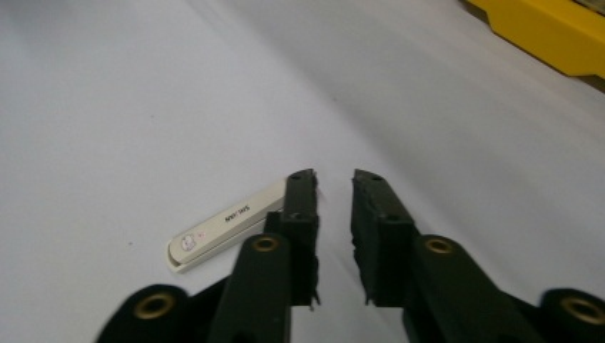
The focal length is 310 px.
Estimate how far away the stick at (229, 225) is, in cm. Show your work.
Physical size ≈ 1.4 cm
Edges: (222, 212), (236, 238)
Apparent size = sqrt((236 - 222)^2 + (238 - 212)^2) = 30 px
Distance = focal length * physical size / apparent size = 310 * 1.4 / 30 = 14.5 cm
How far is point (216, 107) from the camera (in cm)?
17.4
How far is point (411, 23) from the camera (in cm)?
18.8
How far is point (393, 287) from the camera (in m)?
0.076
